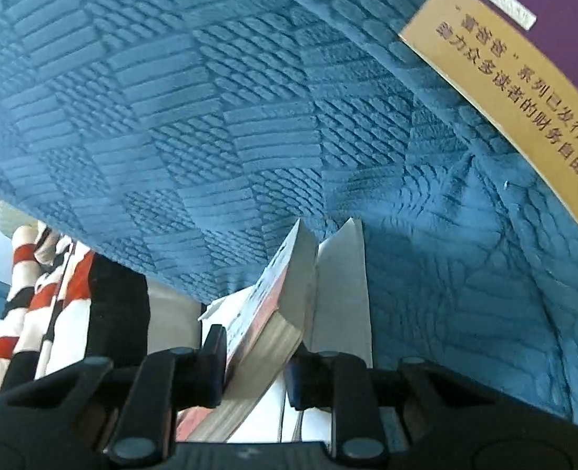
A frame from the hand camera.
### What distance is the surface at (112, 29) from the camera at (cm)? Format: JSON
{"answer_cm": 19.9}

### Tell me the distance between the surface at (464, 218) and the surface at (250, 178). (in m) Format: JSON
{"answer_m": 0.166}

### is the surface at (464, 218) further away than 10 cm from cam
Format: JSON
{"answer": true}

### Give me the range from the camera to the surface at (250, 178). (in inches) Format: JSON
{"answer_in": 12.0}

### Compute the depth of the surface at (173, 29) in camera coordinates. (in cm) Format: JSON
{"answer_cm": 20.0}

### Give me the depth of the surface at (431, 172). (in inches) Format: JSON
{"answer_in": 9.4}

